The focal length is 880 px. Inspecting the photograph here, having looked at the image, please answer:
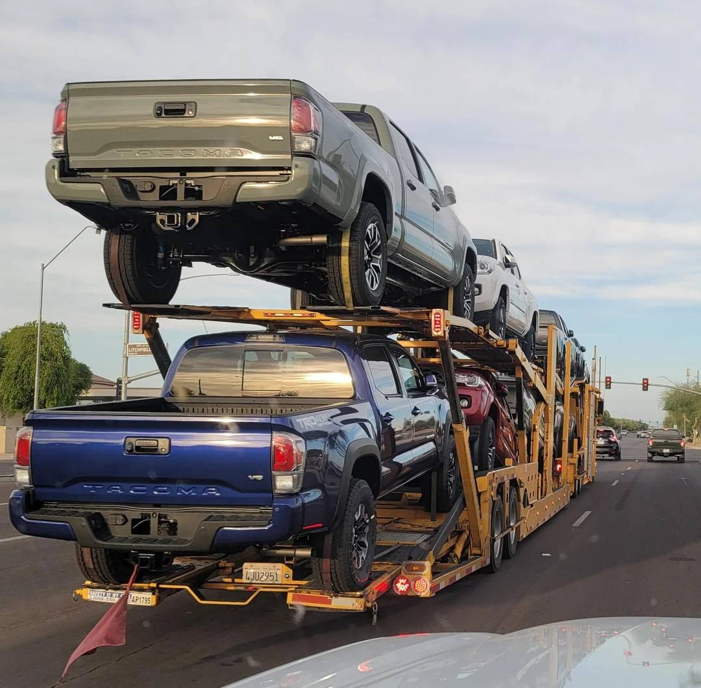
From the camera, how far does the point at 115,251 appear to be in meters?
6.98

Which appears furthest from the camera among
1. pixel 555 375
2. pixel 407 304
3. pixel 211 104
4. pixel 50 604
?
pixel 555 375

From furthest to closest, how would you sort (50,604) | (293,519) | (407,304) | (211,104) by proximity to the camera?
1. (407,304)
2. (50,604)
3. (211,104)
4. (293,519)

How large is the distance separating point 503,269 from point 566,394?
10.7 ft

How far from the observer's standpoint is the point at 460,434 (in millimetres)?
7672

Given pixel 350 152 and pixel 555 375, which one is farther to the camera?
pixel 555 375

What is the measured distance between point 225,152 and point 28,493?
261 cm

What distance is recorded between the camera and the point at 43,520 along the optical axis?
539cm

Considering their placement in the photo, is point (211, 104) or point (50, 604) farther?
point (50, 604)

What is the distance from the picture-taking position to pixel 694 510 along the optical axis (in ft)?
55.4

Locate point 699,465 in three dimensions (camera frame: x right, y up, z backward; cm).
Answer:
(1612, -562, -4050)

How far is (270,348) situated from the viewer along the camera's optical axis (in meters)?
6.86

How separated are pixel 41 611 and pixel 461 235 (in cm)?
603

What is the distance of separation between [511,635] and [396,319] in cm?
373

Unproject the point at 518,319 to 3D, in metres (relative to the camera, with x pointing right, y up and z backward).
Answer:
(2.72, 0.39, -14.15)

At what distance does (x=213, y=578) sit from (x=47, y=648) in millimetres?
1223

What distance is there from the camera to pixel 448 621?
22.7ft

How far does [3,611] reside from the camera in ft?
23.1

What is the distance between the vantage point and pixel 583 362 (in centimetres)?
2020

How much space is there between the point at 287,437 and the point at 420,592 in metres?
2.04

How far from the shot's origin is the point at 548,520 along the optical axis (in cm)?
1430

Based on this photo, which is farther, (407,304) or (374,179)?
(407,304)

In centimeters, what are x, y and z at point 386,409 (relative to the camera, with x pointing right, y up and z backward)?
(28, -52, -688)
